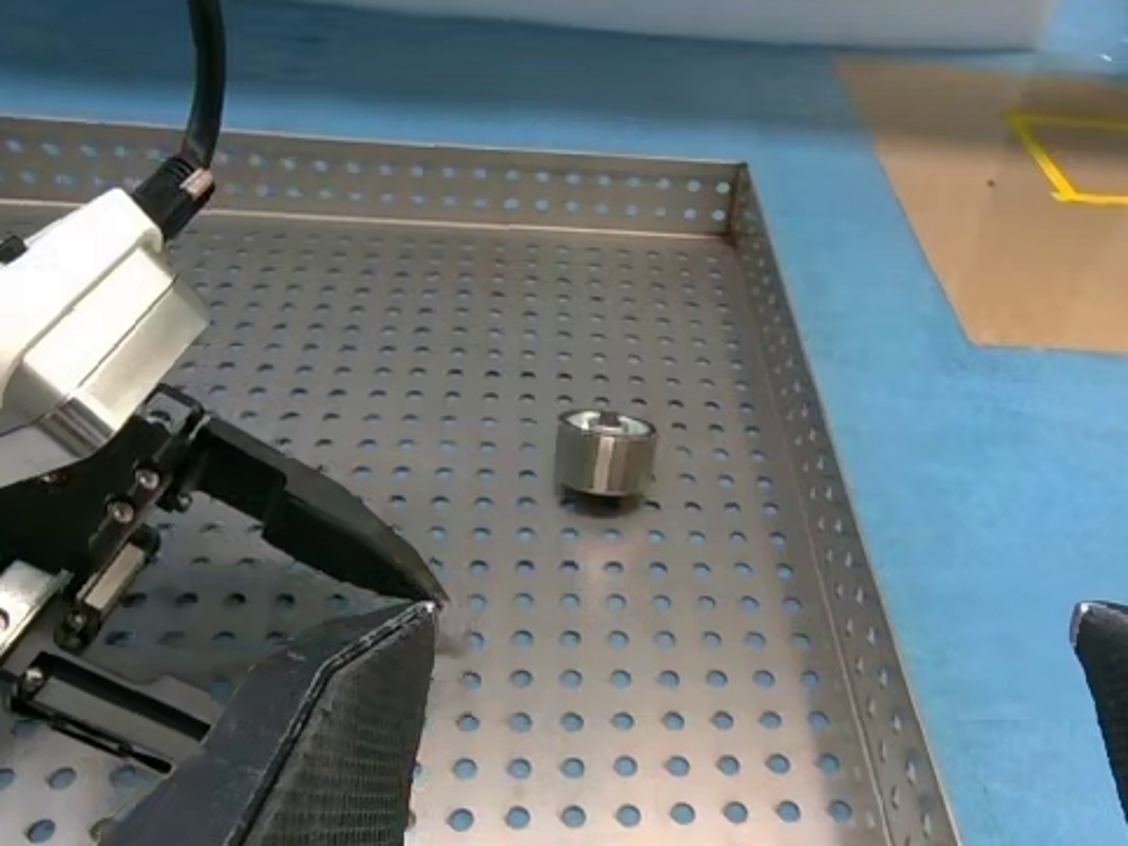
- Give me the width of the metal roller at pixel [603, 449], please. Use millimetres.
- Somewhere near 34 mm.
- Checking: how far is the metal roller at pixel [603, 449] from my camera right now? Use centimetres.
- The camera is 31.7 cm from the metal roller at pixel [603, 449].
